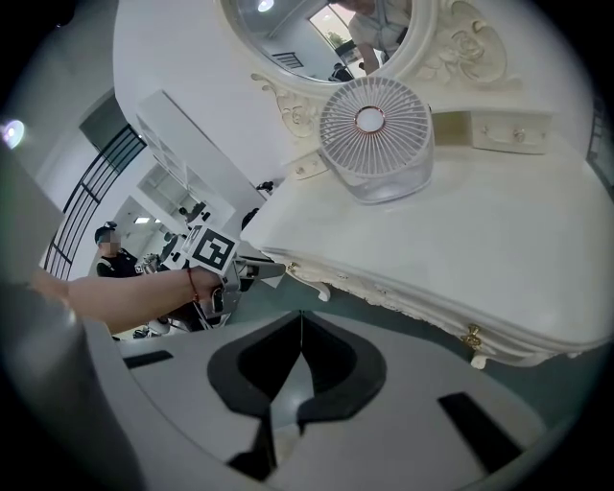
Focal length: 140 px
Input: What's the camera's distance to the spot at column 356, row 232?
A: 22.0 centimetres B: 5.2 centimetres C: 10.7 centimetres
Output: A
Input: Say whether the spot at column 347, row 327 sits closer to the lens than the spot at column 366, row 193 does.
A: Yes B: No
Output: A
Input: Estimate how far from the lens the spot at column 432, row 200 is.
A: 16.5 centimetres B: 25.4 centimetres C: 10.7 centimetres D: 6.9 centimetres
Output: A
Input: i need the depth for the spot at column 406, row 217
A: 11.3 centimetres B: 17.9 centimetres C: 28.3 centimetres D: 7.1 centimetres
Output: B
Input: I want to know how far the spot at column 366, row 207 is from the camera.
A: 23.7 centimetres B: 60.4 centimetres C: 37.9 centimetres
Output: A
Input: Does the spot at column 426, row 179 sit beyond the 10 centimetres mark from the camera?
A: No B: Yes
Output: B
